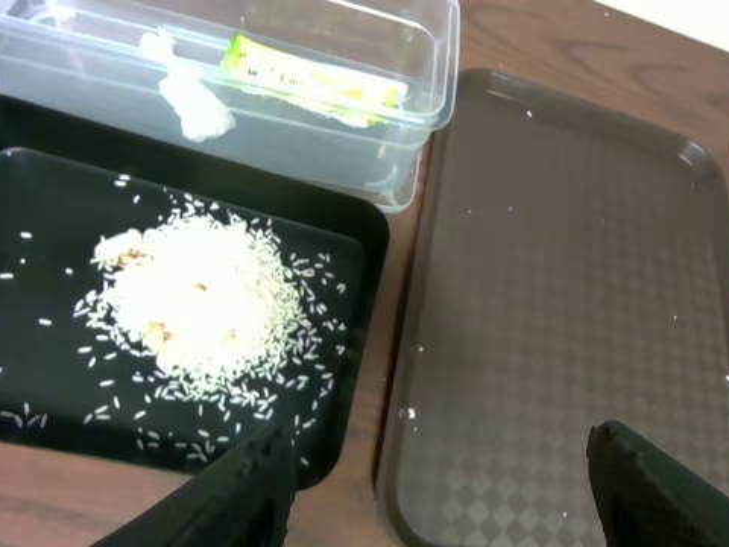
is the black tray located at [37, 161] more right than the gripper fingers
No
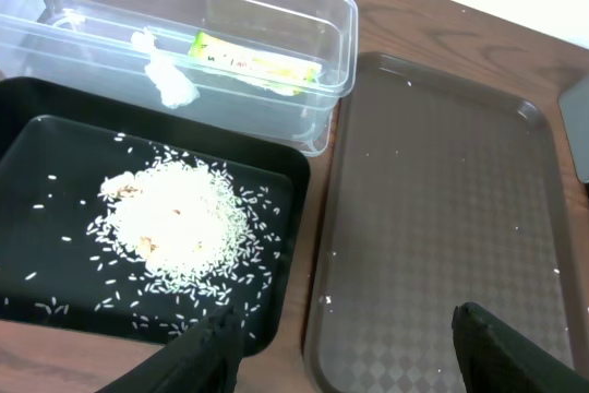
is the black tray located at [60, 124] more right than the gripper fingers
No
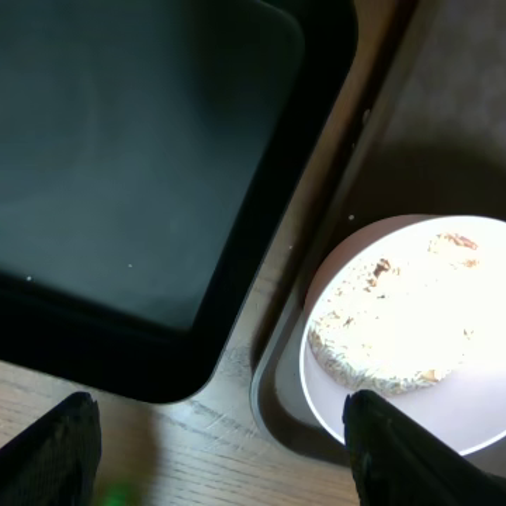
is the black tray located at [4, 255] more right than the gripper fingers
No
